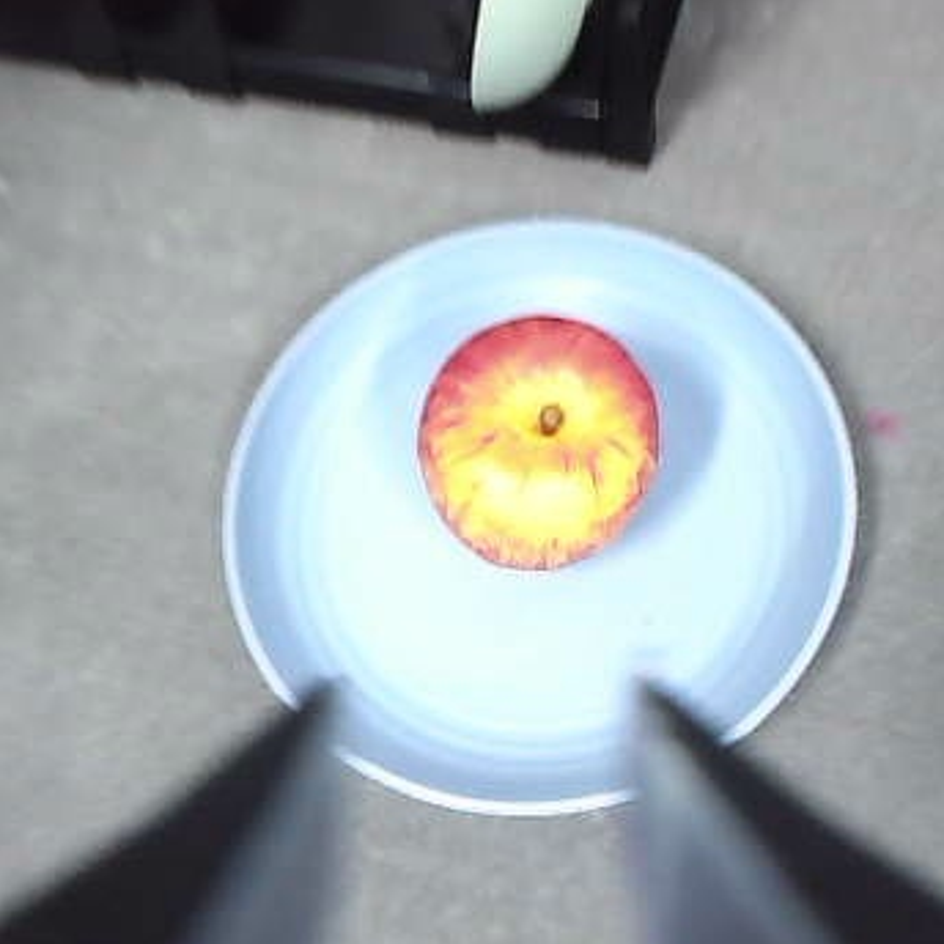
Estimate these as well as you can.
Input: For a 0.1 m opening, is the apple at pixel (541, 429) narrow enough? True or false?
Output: true
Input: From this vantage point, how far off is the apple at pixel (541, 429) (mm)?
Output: about 352 mm
